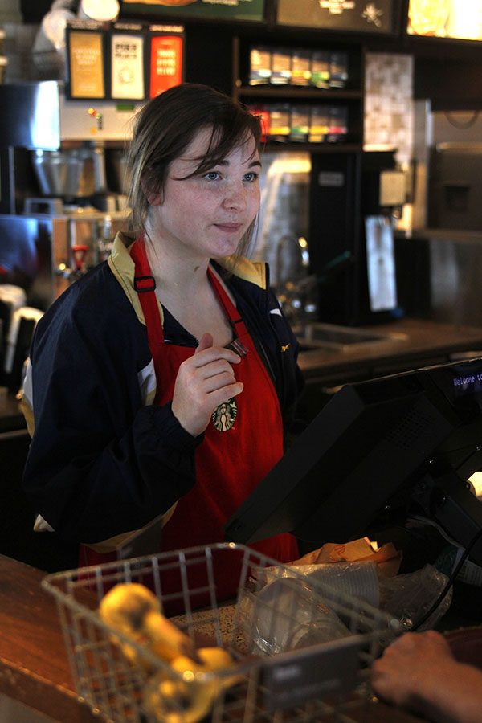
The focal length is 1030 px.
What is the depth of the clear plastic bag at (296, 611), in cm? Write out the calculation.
Endpoints: (252, 649), (344, 625)
Actual size ≈ 12.2 cm
Size in the image = sqrt((344 - 252)^2 + (649 - 625)^2) = 95 px
Distance = focal length * actual size / size in the image = 1030 * 12.2 / 95 = 132.3 cm
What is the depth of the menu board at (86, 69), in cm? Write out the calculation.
Endpoints: (84, 30), (87, 100)
Actual size ≈ 23.8 cm
Size in the image = sqrt((87 - 84)^2 + (100 - 30)^2) = 70 px
Distance = focal length * actual size / size in the image = 1030 * 23.8 / 70 = 350.2 cm
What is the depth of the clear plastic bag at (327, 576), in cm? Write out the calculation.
Endpoints: (267, 568), (379, 594)
Actual size ≈ 16.9 cm
Size in the image = sqrt((379 - 267)^2 + (594 - 568)^2) = 115 px
Distance = focal length * actual size / size in the image = 1030 * 16.9 / 115 = 151.4 cm
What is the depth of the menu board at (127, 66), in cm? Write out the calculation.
Endpoints: (128, 34), (127, 100)
Actual size ≈ 23.4 cm
Size in the image = sqrt((128 - 127)^2 + (100 - 34)^2) = 66 px
Distance = focal length * actual size / size in the image = 1030 * 23.4 / 66 = 365.2 cm
